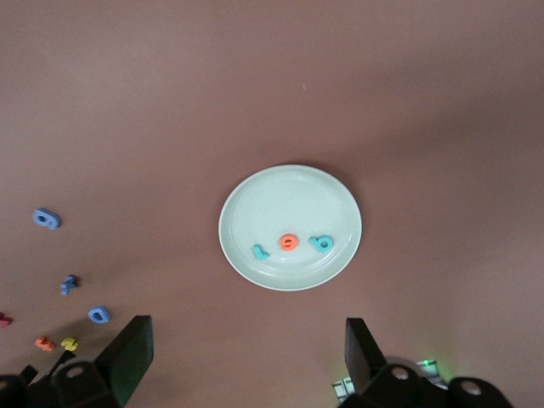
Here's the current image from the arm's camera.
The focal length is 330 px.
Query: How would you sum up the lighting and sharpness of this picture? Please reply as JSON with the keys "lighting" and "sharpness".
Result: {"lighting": "soft and fairly dim, with faint shadows", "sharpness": "slightly soft but objects are discernible"}
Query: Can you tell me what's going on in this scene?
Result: A pale mint plate sits on a plain brownish surface, holding one orange and two turquoise letter-like pieces. More small colourful pieces in blue, orange, yellow and red are scattered to the left. The dark jaws of a gripper reach in from the bottom edge.
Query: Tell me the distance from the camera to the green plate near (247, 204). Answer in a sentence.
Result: The photo places the green plate near (247, 204) at a depth of 46.2 centimetres.
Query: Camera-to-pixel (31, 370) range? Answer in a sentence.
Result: The camera is separated from pixel (31, 370) by 60.9 centimetres.
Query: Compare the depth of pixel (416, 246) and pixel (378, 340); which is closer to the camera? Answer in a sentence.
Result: Out of pixel (416, 246) and pixel (378, 340), closest to the camera is pixel (416, 246).
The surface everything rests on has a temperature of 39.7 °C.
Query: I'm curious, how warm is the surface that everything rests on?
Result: 39.7 °C
